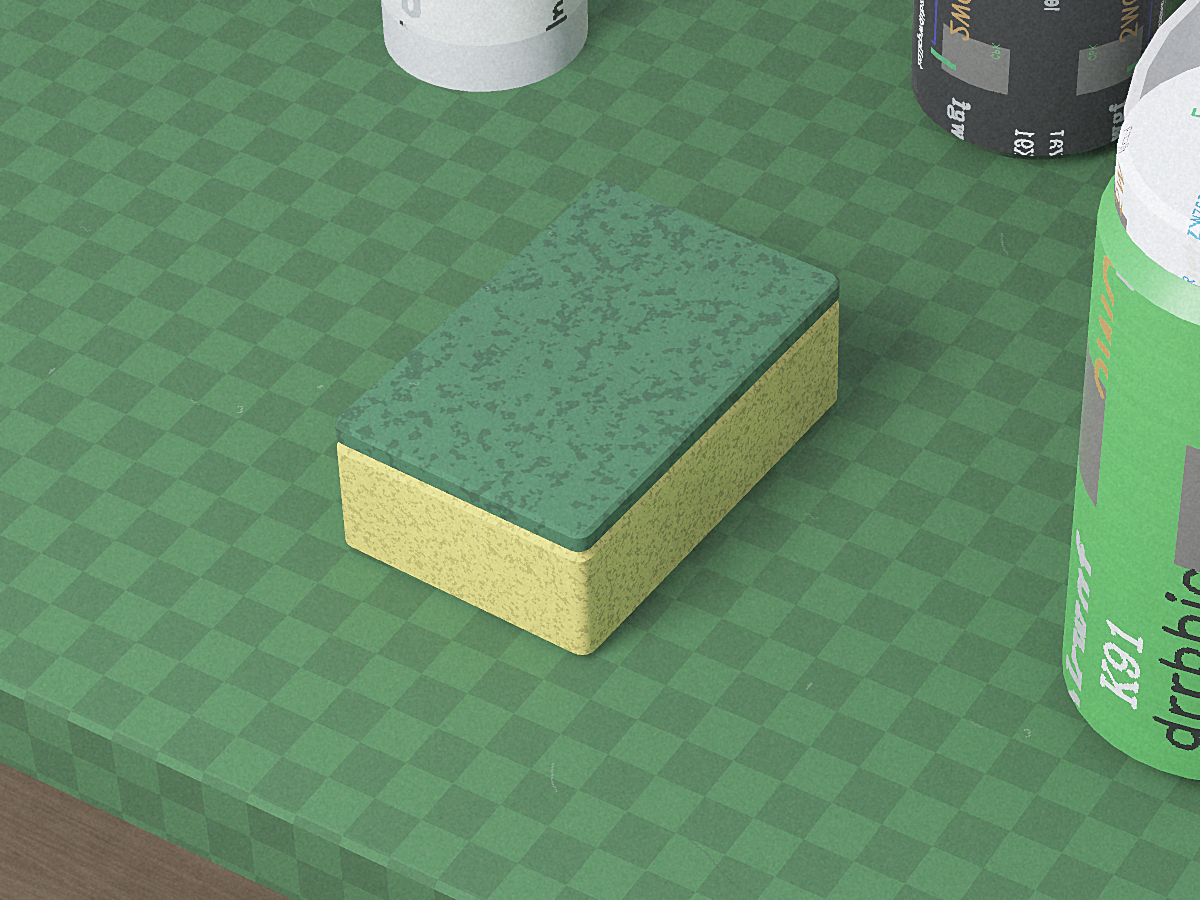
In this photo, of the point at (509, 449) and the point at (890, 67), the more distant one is the point at (890, 67).
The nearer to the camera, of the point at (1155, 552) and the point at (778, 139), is the point at (1155, 552).
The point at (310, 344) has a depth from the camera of 949 mm.
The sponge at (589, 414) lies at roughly 869 mm from the camera.
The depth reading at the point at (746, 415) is 886 mm.
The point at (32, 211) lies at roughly 991 mm from the camera.
